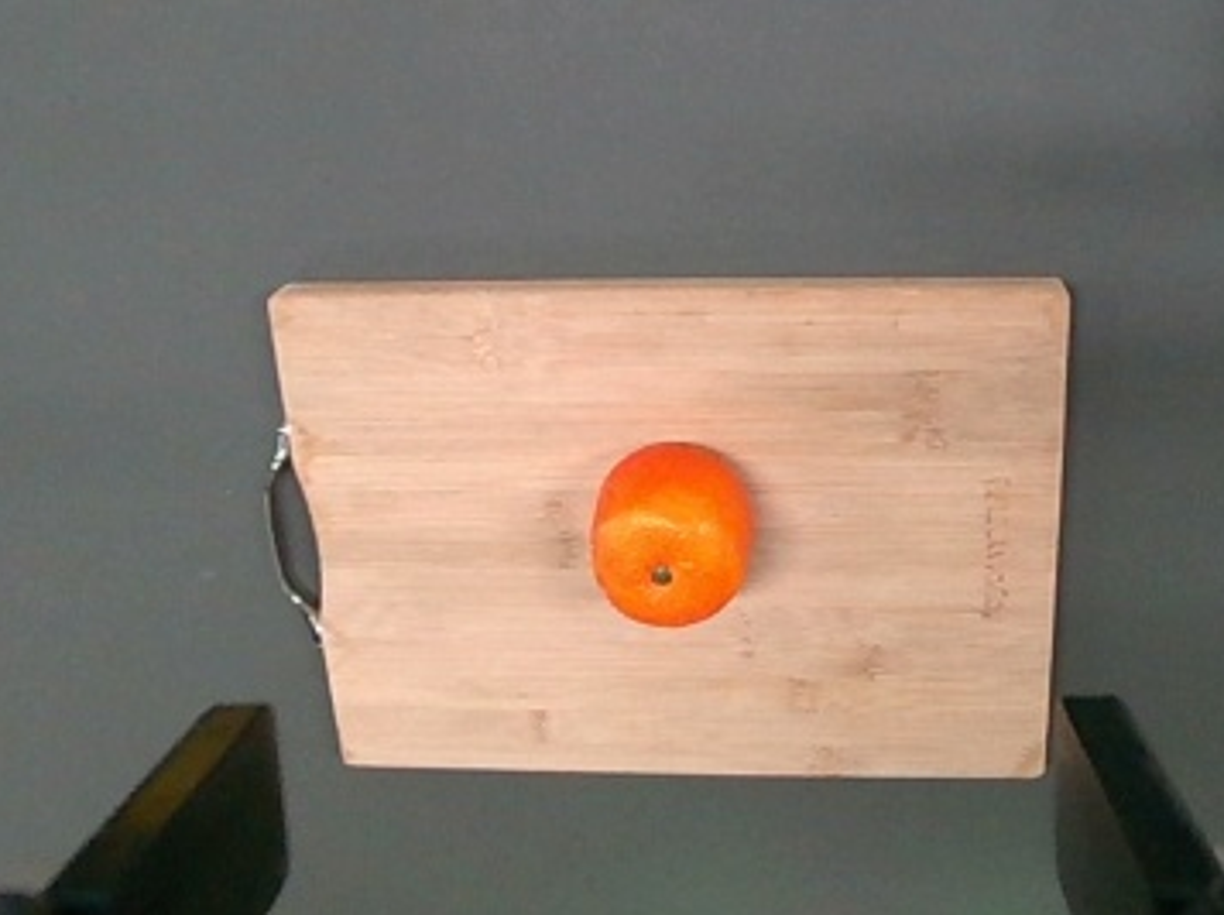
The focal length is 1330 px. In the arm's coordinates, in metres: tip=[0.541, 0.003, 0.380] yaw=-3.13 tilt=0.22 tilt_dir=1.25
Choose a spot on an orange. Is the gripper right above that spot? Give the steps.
Orange: pixel (673, 512)
Where the gripper would land: (801, 155)
Error right in the image ≈ -0.048 m
Error up in the image ≈ -0.128 m
Image right, in the arm's axes = (cos(yaw), sin(yaw)) = (cos(-3.13), sin(-3.13)) = (-1.000, -0.012)
Image up, in the arm's axes = (-sin(yaw), cos(yaw)) = (0.012, -1.000)
Move = error right · image right + error up · image up = -0.048 · (-1.000, -0.012) + (-0.128) · (0.012, -1.000) = (0.046, 0.129) m
Target = tip + move = (0.541, 0.003) + (0.046, 0.129) = (0.587, 0.132) m
Length of the move = √(0.046² + 0.129²) = 0.137 m
Lined up (within 0.02 m)? 0.137 ≥ 0.02, so no
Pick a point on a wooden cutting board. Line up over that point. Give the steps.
Wooden cutting board: pixel (889, 416)
Where the gripper would land: (801, 155)
Error right in the image ≈ 0.036 m
Error up in the image ≈ -0.107 m
Image right, in the arm's axes = (cos(yaw), sin(yaw)) = (cos(-3.13), sin(-3.13)) = (-1.000, -0.012)
Image up, in the arm's axes = (-sin(yaw), cos(yaw)) = (0.012, -1.000)
Move = error right · image right + error up · image up = 0.036 · (-1.000, -0.012) + (-0.107) · (0.012, -1.000) = (-0.037, 0.107) m
Target = tip + move = (0.541, 0.003) + (-0.037, 0.107) = (0.504, 0.110) m
Length of the move = √((-0.037)² + 0.107²) = 0.113 m
Lined up to begin with (within 0.02 m)? 0.113 ≥ 0.02, so no
